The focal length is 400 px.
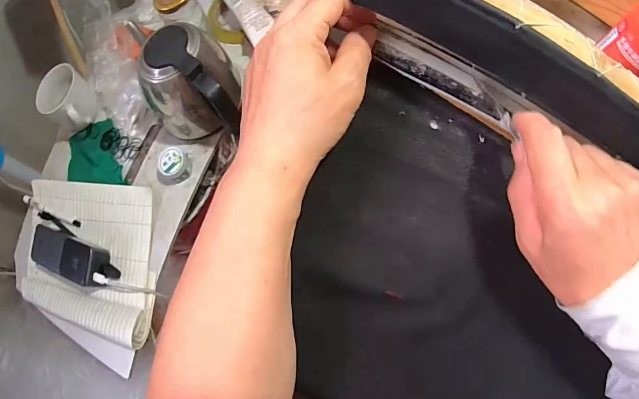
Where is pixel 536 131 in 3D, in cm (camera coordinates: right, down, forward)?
(11.2, -3.6, 18.2)

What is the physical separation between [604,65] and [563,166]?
0.072 metres

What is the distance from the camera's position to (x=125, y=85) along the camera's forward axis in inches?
20.12

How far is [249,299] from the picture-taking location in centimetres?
19.0

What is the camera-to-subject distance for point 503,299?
0.741 ft

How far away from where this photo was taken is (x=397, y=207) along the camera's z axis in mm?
245

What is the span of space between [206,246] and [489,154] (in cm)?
18.9

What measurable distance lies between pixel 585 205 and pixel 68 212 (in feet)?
2.028

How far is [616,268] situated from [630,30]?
0.177 metres

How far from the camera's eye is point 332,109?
0.216 meters

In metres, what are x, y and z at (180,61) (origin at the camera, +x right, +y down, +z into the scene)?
(-0.162, -0.149, 0.405)

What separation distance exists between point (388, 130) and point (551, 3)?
0.712 ft

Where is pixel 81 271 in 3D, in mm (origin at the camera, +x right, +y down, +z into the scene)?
(-321, 91, 444)

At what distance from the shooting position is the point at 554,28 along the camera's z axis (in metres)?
0.178

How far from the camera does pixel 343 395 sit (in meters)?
0.223

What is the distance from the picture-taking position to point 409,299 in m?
0.230

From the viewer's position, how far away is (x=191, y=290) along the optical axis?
192mm

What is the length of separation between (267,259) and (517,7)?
7.56 inches
